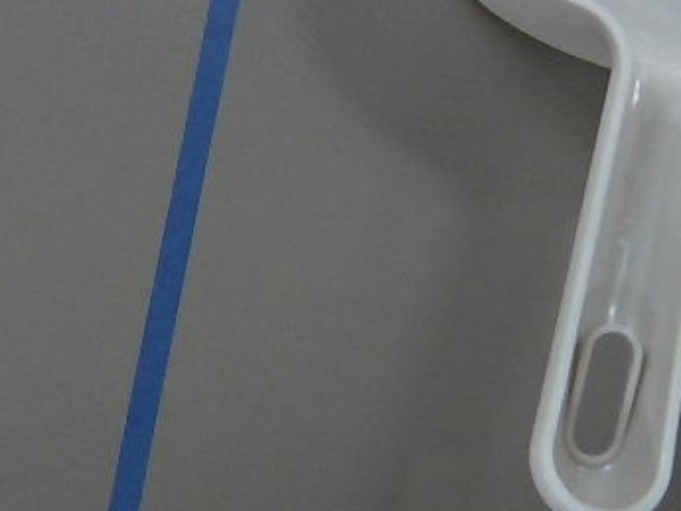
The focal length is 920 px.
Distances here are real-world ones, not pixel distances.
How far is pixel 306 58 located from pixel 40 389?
0.465ft

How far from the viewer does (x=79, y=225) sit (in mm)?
314

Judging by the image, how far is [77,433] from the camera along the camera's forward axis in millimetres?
308

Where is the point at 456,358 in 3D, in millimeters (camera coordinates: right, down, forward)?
(38, 34, 299)

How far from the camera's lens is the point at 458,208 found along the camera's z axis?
0.303 metres

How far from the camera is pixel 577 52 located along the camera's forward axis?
282 millimetres

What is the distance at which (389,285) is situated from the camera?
30.3 cm

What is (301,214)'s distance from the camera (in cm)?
30.8

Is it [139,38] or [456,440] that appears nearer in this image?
[456,440]

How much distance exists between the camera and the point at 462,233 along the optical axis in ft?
0.991

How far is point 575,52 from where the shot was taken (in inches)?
11.14

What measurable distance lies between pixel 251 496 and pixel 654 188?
0.522 ft

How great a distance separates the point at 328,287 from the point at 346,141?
0.049 metres

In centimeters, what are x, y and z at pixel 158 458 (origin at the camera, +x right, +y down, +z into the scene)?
(-5.9, 6.6, 30.5)

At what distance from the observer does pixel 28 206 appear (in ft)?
1.037

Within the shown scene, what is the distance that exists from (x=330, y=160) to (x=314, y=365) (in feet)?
0.225

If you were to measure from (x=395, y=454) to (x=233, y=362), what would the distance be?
0.061 metres

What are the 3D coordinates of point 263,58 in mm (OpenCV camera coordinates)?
(-26, -67, 314)

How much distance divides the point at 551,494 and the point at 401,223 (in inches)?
4.68
